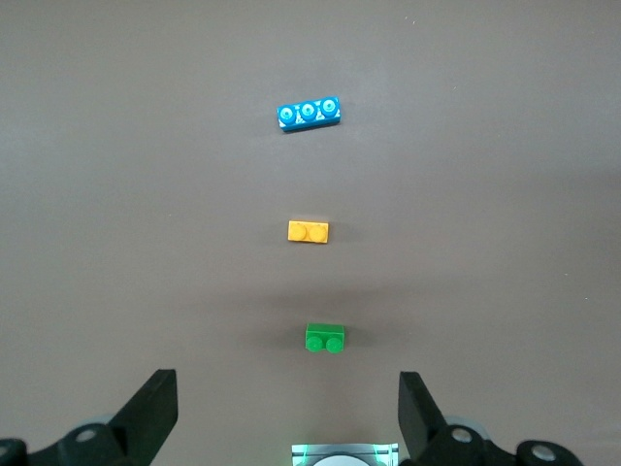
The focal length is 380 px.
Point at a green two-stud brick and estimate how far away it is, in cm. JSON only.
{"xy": [326, 337], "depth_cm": 61.8}
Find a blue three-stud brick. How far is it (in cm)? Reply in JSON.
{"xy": [310, 113], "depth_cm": 56.5}
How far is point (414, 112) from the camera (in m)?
0.60
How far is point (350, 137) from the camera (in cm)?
60.7
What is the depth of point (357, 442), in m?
0.69
